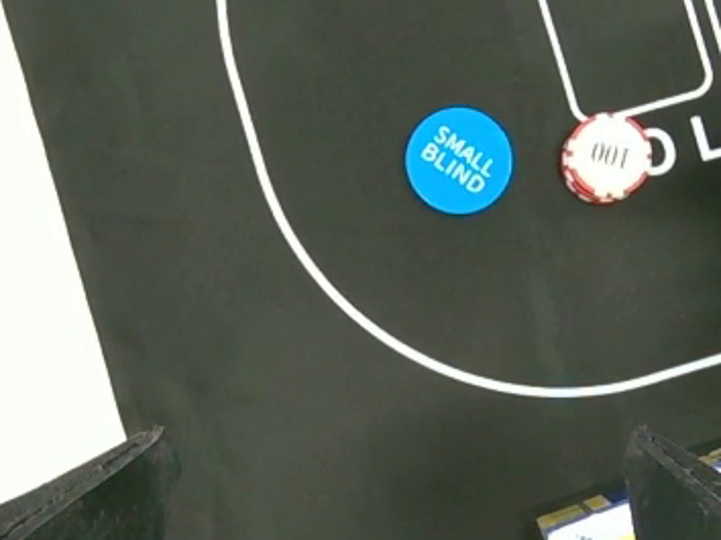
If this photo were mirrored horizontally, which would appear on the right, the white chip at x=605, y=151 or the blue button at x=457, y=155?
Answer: The blue button
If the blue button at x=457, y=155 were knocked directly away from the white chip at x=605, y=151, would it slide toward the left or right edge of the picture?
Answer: Left
